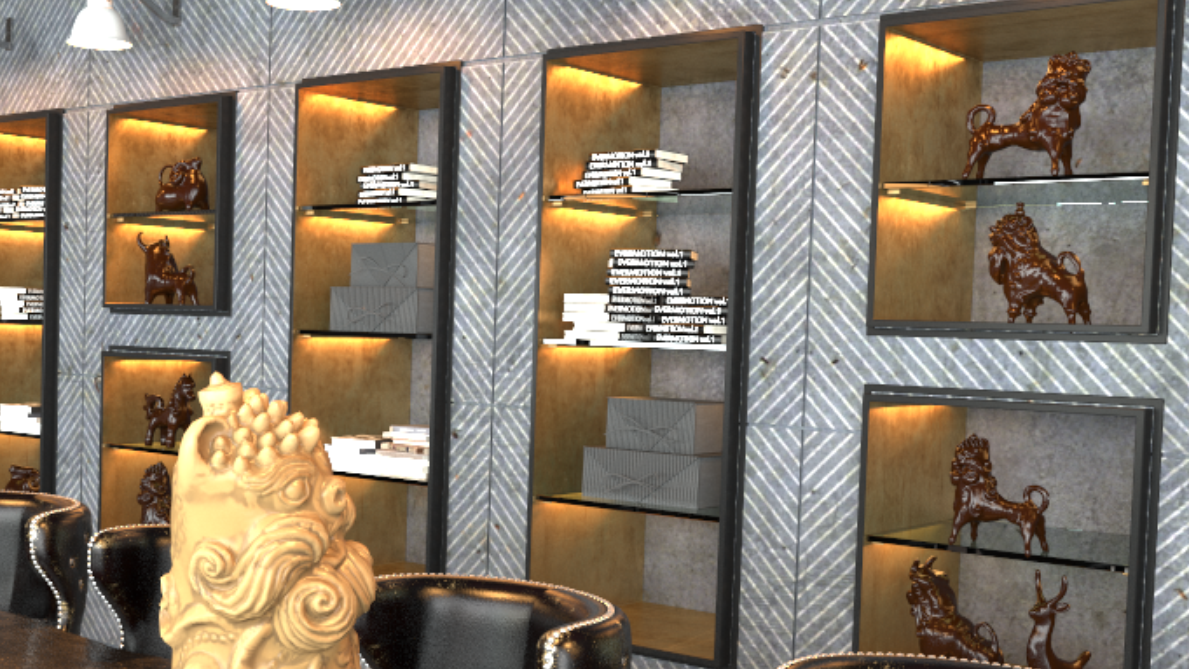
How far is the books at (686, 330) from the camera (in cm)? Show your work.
Opposite edges: (646, 328), (726, 330)
Real size ≈ 24.2 cm
Apparent size = √((726 − 646)² + (330 − 328)²) = 80 px
Focal length ≈ 1550 px
Depth = focal length × real size / apparent size = 1550 × 24.2 / 80 = 468.9 cm
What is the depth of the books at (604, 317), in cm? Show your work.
Opposite edges: (562, 317), (653, 320)
Real size ≈ 28.7 cm
Apparent size = √((653 − 562)² + (320 − 317)²) = 91 px
Depth = focal length × real size / apparent size = 1550 × 28.7 / 91 = 488.8 cm
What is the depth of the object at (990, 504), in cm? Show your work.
Opposite edges: (975, 434), (975, 547)
Real size ≈ 28.9 cm
Apparent size = 547 − 434 = 113 px
Depth = focal length × real size / apparent size = 1550 × 28.9 / 113 = 396.4 cm
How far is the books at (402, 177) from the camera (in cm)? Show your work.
Opposite edges: (356, 178), (438, 175)
Real size ≈ 29.2 cm
Apparent size = √((438 − 356)² + (178 − 175)²) = 82 px
Depth = focal length × real size / apparent size = 1550 × 29.2 / 82 = 552.0 cm
